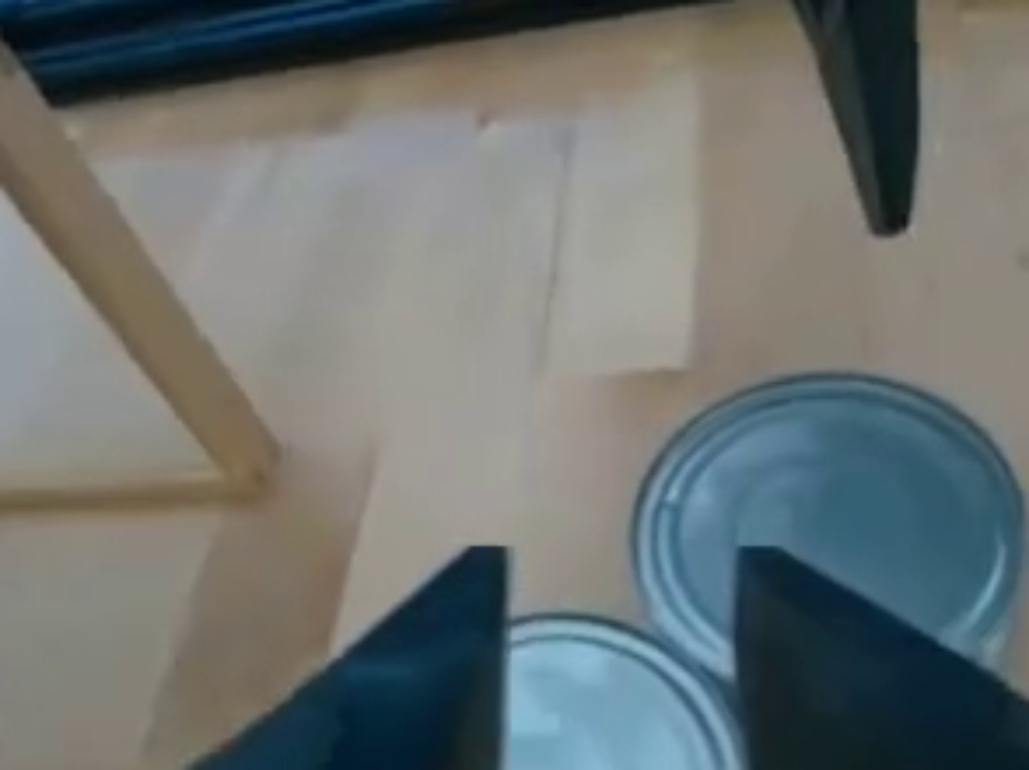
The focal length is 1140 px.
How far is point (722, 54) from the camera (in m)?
0.420
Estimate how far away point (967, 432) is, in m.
0.252
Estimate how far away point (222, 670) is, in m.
0.305
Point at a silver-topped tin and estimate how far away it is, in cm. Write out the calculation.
Position in the image: (834, 467)
Opposite edges: (633, 530), (1022, 514)
Apparent span = sqrt((1022 - 633)^2 + (530 - 514)^2) = 389 px
Actual span: about 8.3 cm
Depth = focal length * actual span / apparent span = 1140 * 8.3 / 389 = 24.3 cm
